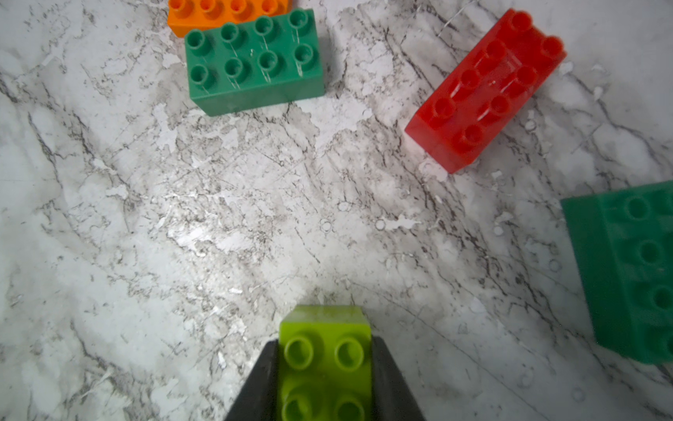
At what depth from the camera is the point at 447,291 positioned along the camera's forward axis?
130 mm

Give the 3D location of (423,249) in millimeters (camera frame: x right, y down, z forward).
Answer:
(42, 18, 131)

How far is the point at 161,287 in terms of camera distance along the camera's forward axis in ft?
0.42

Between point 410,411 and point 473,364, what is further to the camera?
point 473,364

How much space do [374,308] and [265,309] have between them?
53 mm

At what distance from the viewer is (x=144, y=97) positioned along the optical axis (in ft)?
0.45

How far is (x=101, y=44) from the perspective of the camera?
0.459 ft

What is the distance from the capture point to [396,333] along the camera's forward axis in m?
0.13

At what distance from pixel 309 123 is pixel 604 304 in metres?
0.15

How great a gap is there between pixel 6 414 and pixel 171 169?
0.460 feet

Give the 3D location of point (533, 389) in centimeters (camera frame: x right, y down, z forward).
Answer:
(8.9, 7.6, 12.6)

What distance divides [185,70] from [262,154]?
0.06 m

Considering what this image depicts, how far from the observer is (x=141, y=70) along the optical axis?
5.45 inches

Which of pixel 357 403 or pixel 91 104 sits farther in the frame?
pixel 91 104

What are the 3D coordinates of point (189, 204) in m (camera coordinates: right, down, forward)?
(-0.077, -0.003, 0.132)

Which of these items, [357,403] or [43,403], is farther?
[43,403]

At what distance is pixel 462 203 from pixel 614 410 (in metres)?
0.11

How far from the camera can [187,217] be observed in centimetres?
13.2

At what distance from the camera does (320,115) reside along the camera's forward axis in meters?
0.14

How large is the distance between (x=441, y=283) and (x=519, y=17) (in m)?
0.12

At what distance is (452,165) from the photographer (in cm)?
12.7
